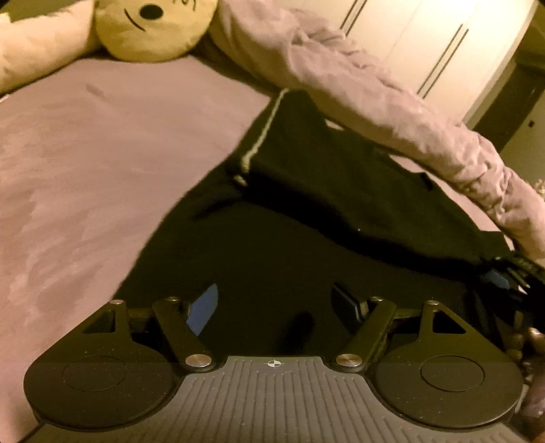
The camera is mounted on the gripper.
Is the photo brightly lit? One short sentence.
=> The bed is fairly well lit, but the dark garment shows little detail.
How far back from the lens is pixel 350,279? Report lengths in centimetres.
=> About 20.8 cm.
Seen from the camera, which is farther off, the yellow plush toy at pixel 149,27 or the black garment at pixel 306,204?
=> The yellow plush toy.
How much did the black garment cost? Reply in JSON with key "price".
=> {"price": "can't tell from the photo"}
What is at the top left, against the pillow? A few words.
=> A yellow plush with a face
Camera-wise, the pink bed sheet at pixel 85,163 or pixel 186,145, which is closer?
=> The pink bed sheet at pixel 85,163.
